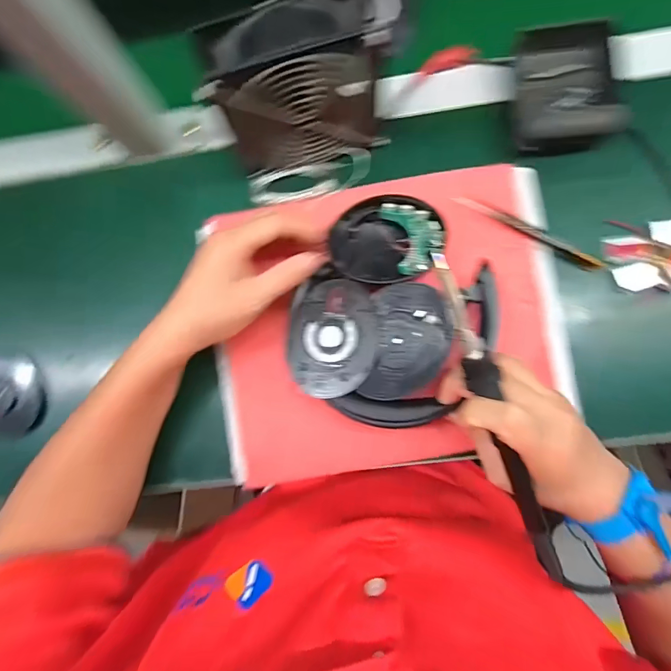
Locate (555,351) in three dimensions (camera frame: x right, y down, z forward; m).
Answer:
(0.173, 0.013, 0.321)

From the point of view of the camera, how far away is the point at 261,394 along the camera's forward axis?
0.34m

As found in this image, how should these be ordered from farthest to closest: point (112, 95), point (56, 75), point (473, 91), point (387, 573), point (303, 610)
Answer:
point (473, 91)
point (112, 95)
point (56, 75)
point (387, 573)
point (303, 610)

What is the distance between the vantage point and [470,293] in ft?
0.96

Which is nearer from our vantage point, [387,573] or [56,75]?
[387,573]

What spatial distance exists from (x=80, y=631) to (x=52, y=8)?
36.2cm

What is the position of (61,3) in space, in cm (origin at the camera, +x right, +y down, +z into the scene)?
(-16.4, -19.9, 24.2)

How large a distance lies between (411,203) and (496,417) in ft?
0.59

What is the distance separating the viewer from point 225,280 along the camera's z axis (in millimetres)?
275

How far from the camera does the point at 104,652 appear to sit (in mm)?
211

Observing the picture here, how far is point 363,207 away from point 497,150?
0.492 ft

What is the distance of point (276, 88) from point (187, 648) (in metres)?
0.33

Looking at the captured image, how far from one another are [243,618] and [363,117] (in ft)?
1.17

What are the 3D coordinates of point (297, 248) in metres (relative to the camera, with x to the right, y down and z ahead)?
(-0.030, -0.068, 0.315)

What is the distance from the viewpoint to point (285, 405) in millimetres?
347

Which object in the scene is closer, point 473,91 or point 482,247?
point 482,247

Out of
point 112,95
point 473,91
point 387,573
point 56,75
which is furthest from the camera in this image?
point 473,91

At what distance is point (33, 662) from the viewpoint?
0.20 m

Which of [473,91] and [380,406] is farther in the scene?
[473,91]

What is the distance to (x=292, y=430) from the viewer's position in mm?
345

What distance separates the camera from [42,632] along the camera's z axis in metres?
0.22

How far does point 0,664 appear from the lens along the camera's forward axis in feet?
0.67

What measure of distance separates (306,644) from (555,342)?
269 millimetres
